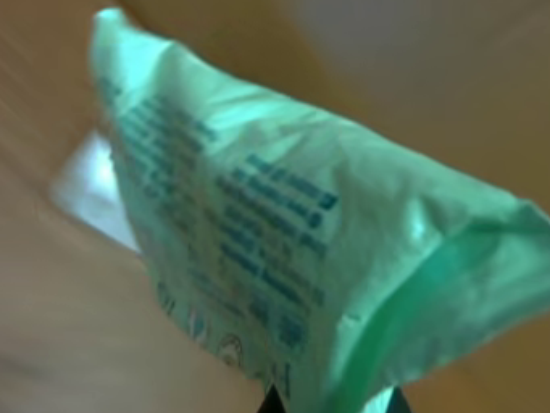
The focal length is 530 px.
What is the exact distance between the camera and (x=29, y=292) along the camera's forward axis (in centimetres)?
37.0

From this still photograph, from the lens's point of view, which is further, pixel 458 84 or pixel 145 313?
pixel 145 313

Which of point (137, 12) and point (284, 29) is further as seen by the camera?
point (137, 12)

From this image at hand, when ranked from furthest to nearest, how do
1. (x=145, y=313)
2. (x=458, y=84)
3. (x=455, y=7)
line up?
(x=145, y=313) → (x=458, y=84) → (x=455, y=7)

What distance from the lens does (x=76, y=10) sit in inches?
18.05

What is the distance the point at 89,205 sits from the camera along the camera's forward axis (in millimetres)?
399

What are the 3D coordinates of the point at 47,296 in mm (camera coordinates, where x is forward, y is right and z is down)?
(374, -152, 61)

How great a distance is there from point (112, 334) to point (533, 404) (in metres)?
0.436

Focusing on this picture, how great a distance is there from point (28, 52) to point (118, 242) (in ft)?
0.540

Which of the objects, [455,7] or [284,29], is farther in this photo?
[284,29]

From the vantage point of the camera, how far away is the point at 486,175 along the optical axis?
39.3 cm

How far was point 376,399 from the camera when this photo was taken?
75 mm

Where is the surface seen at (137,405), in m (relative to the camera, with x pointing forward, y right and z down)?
(0.377, -0.094, 0.138)

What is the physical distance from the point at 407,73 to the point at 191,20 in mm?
201

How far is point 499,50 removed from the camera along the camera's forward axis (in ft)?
1.072

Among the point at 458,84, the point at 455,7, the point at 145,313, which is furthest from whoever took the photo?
the point at 145,313

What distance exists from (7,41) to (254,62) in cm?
18.8

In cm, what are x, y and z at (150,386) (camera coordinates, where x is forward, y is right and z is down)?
(38.5, -8.7, 12.8)

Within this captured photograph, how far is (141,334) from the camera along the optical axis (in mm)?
394

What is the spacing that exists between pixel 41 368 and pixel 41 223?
0.099 m

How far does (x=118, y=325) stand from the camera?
389 millimetres

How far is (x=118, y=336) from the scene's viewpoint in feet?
1.268

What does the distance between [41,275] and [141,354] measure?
0.287ft
